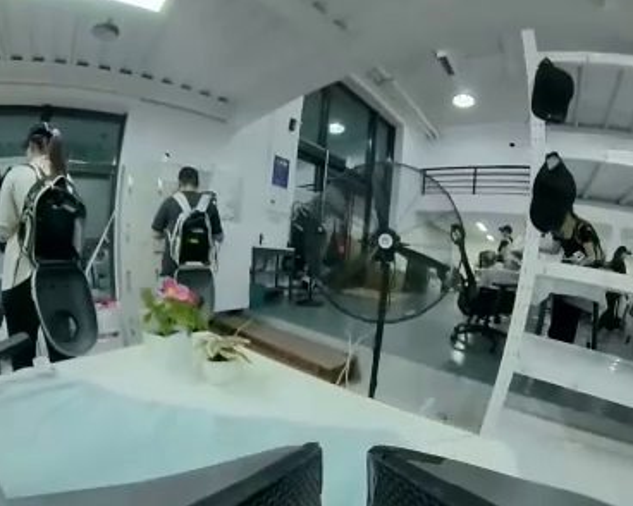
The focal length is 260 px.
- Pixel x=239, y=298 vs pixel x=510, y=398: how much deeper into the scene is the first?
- 1.922 metres
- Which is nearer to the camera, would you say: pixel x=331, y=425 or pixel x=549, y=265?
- pixel x=331, y=425
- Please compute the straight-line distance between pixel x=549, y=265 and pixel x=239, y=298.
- 2.987 metres
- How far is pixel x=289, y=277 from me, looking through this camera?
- 4.015 metres
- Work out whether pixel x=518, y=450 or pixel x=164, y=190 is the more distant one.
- pixel x=164, y=190
